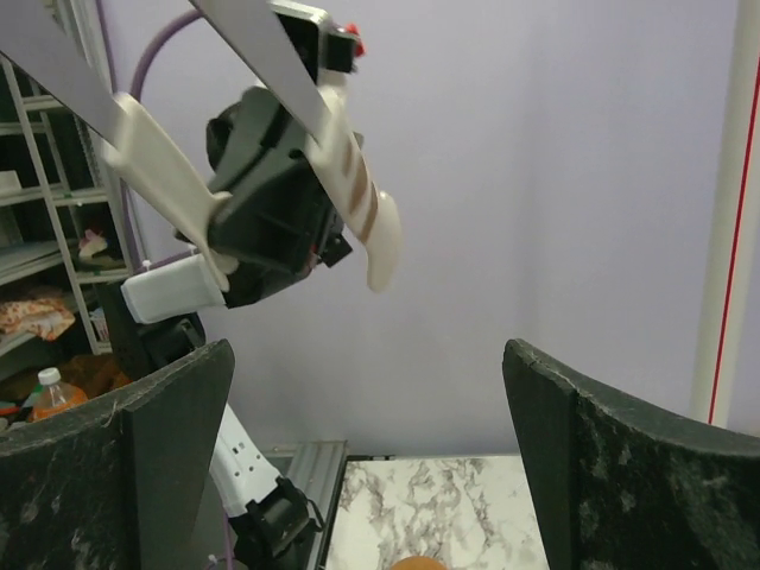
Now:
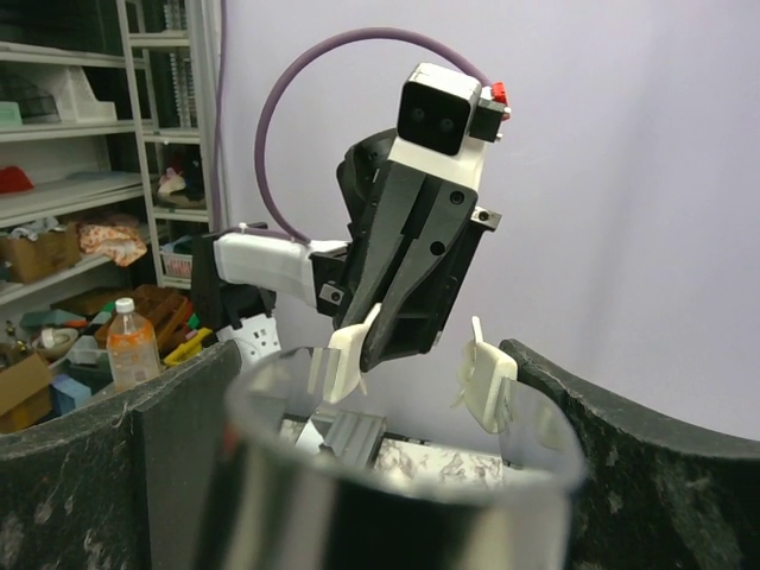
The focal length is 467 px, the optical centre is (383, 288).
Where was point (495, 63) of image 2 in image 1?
[389, 75]
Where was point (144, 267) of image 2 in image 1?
[75, 338]
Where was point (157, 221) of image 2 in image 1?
[82, 287]
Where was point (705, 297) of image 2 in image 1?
[622, 264]
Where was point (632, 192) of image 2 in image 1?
[537, 178]
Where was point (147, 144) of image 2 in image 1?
[59, 208]
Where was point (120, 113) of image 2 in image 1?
[24, 181]
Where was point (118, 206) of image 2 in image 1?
[36, 278]
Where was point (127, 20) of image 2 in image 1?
[18, 85]
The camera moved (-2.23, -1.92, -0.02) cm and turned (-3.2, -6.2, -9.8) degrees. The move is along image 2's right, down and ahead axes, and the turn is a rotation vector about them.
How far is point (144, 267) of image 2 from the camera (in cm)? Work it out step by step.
In image 1: (75, 338)
Lens distortion: small
With the camera's turn undone = (75, 338) rotated by (3.2, 6.2, 9.8) degrees = (142, 264)
Parallax in y = 264 - 267 = -3 px, too small to triangulate
Depth ≈ 256.2 cm
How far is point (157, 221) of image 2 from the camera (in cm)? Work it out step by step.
In image 1: (82, 287)
Lens distortion: small
With the camera's turn undone = (82, 287) rotated by (3.2, 6.2, 9.8) degrees = (154, 218)
Parallax in x = 154 - 157 = -3 px, too small to triangulate
Depth ≈ 243.0 cm
